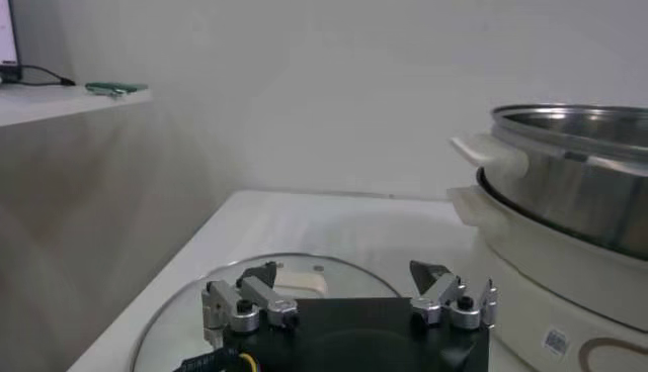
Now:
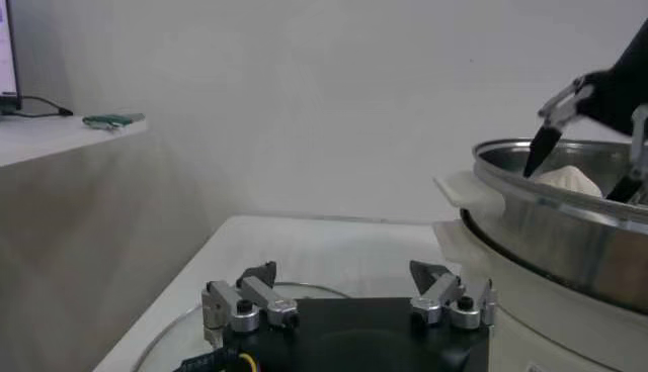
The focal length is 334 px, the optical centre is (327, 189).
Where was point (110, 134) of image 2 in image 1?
[114, 101]
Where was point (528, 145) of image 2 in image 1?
[549, 111]
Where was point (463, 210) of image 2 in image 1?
[480, 175]
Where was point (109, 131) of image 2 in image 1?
[113, 98]
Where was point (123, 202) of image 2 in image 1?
[127, 177]
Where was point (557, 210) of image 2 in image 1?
[585, 163]
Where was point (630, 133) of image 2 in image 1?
out of view
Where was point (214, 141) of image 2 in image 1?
[219, 113]
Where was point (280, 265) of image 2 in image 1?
[288, 237]
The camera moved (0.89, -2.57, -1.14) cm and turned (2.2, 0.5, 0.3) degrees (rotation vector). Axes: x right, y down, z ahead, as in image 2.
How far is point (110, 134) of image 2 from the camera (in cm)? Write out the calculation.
Match in image 1: (114, 101)
Lens distortion: small
With the camera's turn undone = (114, 101) rotated by (-2.2, -0.5, -0.3) degrees = (111, 115)
Disparity in y = 115 - 134 = -19 px
Pixels from centre = 115 - 189 = -74 px
Depth = (focal length · move down - pixels from centre · move ahead) / disparity = (334 · (-2.57) - (-74) · (-1.14)) / (-19) = (-858.38 - 84.36) / (-19) = -942.74 / (-19) = 49.6 cm
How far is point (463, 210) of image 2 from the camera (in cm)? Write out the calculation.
Match in image 1: (480, 175)
Lens distortion: small
With the camera's turn undone = (480, 175) rotated by (-2.2, -0.5, -0.3) degrees = (476, 187)
Disparity in y = 187 - 210 = -23 px
Pixels from centre = 187 - 189 = -2 px
Depth = (focal length · move down - pixels from centre · move ahead) / disparity = (334 · (-2.57) - (-2) · (-1.14)) / (-23) = (-858.38 - 2.28) / (-23) = -860.66 / (-23) = 37.4 cm
